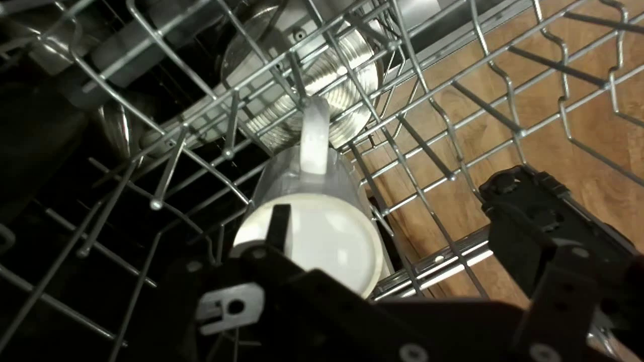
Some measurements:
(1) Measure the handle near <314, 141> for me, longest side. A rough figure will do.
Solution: approx. 0.04m
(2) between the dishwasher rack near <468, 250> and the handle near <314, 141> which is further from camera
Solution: the dishwasher rack
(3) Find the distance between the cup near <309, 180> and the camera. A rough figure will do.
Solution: approx. 0.19m
